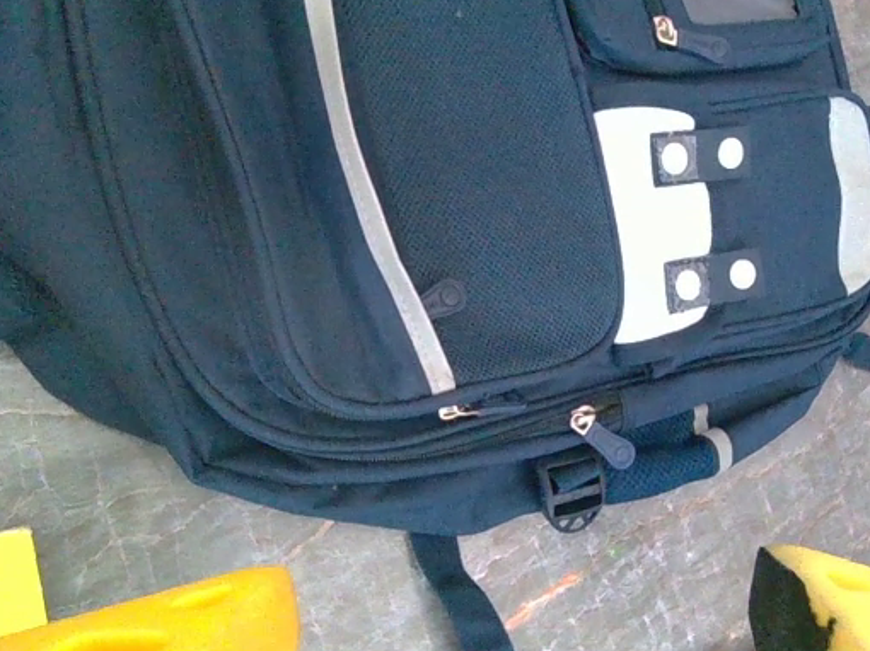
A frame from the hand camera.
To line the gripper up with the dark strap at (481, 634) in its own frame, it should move 2 cm left and 19 cm down.
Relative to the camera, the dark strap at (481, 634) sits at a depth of 31 cm.
